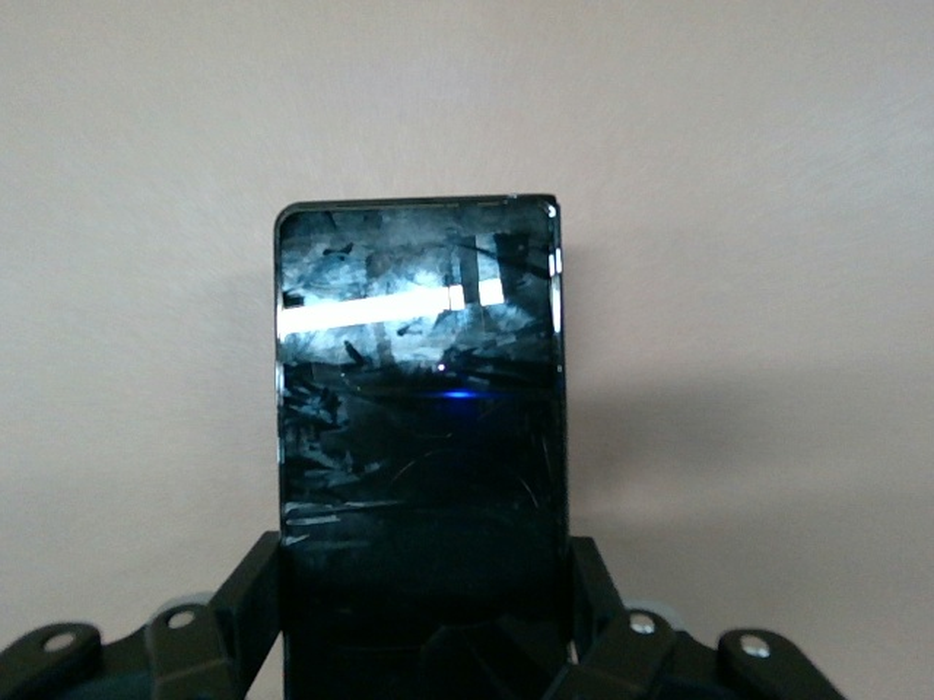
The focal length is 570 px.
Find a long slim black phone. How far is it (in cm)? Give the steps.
Position in the image: (419, 346)
Opposite edges: (416, 201), (427, 644)
Apparent size = sqrt((427 - 416)^2 + (644 - 201)^2) = 443 px
Physical size ≈ 11.1 cm
Depth = focal length * physical size / apparent size = 570 * 11.1 / 443 = 14.3 cm
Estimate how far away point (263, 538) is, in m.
0.15
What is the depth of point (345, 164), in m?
0.18
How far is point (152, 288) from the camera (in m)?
0.18
